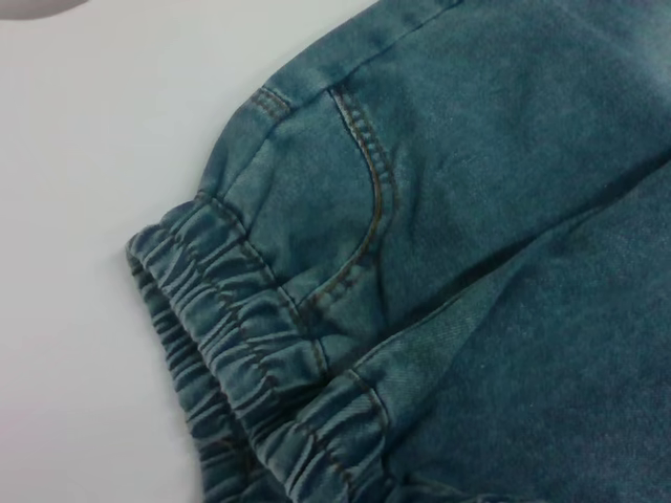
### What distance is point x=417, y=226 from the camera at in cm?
26.9 centimetres.

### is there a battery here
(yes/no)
No.

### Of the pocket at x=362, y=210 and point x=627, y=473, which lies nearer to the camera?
Point x=627, y=473.

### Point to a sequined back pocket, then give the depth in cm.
I can't see the sequined back pocket here.

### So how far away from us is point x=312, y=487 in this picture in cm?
21.9 centimetres.

